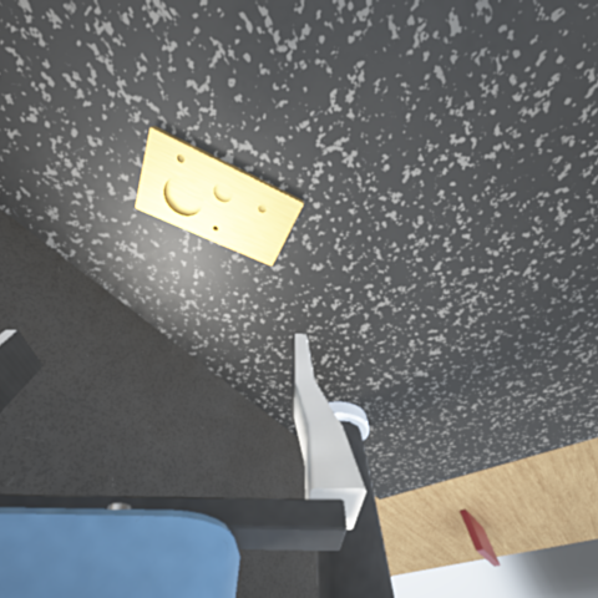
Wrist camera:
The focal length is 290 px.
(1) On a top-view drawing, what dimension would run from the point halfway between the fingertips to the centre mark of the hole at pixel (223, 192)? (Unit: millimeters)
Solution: 24 millimetres
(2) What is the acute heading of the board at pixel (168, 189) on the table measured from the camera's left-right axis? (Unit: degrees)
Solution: 27 deg
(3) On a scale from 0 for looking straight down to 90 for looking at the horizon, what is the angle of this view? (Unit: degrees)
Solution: 34 deg
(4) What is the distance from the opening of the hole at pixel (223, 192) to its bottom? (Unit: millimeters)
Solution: 3 millimetres
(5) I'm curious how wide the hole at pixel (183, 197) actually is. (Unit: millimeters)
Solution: 31 millimetres
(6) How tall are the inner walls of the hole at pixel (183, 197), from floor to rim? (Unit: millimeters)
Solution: 6 millimetres
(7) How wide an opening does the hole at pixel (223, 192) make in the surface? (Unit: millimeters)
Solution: 15 millimetres
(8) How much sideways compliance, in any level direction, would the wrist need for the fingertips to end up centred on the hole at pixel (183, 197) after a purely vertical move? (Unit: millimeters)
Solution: 38 millimetres
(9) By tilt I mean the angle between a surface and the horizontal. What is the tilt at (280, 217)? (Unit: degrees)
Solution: 0 deg
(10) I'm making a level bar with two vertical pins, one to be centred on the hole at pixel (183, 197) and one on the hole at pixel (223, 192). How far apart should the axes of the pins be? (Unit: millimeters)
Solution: 32 millimetres
